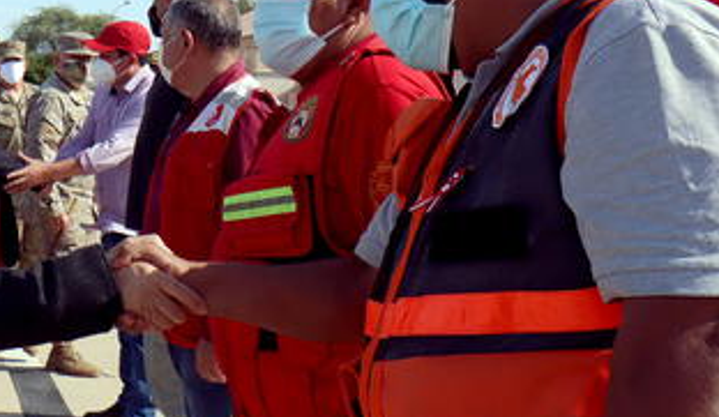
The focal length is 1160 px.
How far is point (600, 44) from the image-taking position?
134 centimetres

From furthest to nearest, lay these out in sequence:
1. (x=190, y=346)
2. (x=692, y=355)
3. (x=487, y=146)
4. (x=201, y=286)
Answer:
1. (x=190, y=346)
2. (x=201, y=286)
3. (x=487, y=146)
4. (x=692, y=355)

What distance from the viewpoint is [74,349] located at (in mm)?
7421

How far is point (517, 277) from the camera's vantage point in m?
1.36

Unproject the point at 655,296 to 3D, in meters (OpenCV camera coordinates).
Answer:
(0.31, 0.09, 1.24)

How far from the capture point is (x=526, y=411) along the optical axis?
134 centimetres

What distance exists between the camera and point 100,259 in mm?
2146

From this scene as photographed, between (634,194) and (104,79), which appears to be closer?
(634,194)

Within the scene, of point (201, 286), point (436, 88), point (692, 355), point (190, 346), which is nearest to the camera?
point (692, 355)

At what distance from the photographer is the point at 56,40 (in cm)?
774

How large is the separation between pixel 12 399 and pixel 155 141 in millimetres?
2559

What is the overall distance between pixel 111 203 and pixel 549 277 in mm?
4841

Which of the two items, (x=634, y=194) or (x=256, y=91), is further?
(x=256, y=91)

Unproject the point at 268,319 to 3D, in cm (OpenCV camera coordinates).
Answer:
(-18, 22, 226)

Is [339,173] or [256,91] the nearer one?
[339,173]

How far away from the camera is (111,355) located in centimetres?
766

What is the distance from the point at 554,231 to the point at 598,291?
0.08 meters

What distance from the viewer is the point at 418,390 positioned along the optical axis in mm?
1433

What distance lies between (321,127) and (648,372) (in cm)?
158

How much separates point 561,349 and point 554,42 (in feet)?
1.22

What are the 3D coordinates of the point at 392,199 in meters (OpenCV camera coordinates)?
(0.06, -0.02, 2.05)

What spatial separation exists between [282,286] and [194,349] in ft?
4.84

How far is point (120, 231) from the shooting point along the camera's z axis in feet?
16.7
